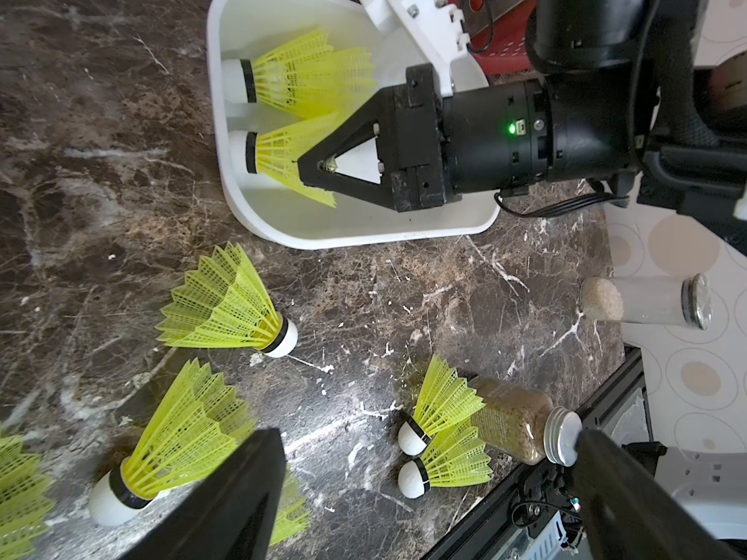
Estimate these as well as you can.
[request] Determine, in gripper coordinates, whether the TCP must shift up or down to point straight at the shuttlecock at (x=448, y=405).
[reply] Down.
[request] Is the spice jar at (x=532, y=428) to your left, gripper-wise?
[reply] No.
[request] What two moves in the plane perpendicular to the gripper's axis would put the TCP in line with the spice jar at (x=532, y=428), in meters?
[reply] Right by 0.093 m, down by 0.187 m.
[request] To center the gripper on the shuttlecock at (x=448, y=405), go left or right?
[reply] Right.
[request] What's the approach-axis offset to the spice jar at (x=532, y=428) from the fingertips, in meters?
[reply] 0.146 m.
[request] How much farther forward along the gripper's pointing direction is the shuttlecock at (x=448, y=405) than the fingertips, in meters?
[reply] 0.156 m.
